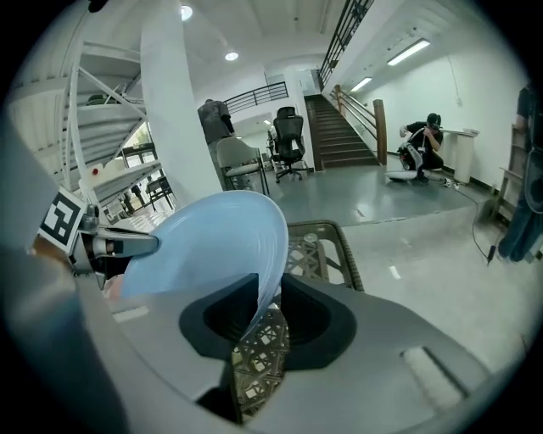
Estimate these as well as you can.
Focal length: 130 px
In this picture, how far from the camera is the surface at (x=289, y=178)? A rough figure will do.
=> 2.3 metres, roughly.
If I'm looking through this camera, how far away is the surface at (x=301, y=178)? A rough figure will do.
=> Close to 2.0 metres.
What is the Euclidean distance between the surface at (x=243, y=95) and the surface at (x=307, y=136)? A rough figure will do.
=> That's roughly 5.6 metres.
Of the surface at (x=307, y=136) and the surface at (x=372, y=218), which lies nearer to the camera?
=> I'd say the surface at (x=372, y=218).
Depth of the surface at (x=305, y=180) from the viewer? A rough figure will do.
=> About 2.0 metres from the camera.
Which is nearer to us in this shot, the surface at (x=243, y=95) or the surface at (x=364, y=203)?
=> Should be the surface at (x=364, y=203).
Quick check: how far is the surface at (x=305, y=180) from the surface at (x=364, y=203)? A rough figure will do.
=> Straight line: 1.1 metres.
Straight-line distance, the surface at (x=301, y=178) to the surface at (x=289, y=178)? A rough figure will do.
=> 0.3 metres
